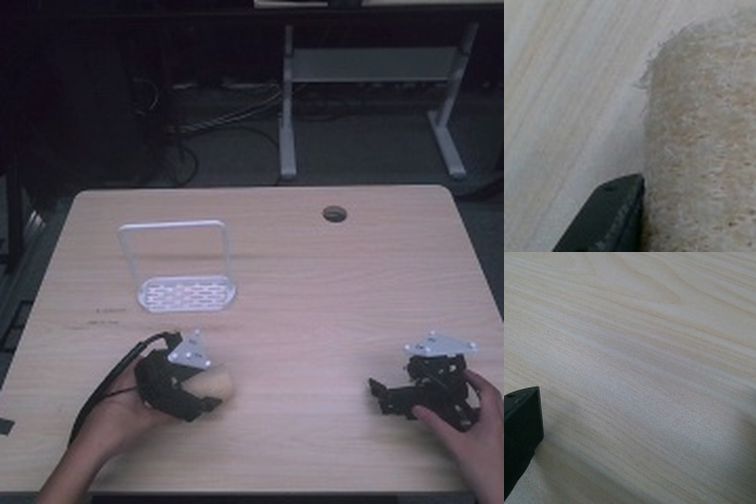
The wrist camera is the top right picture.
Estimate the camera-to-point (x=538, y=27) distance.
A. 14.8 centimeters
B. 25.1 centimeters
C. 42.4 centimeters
A
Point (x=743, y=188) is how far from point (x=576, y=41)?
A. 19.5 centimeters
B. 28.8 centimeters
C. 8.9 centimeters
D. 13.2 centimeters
C
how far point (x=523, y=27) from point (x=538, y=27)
0.4 centimeters.
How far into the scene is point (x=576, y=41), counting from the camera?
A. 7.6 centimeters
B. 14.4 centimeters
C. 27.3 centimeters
B
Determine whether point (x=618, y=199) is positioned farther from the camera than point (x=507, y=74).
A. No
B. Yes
A
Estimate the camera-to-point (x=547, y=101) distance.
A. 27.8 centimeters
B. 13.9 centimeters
B
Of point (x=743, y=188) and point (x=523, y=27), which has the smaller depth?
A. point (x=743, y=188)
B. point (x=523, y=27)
A
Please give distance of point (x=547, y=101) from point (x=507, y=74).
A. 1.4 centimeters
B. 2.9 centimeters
A
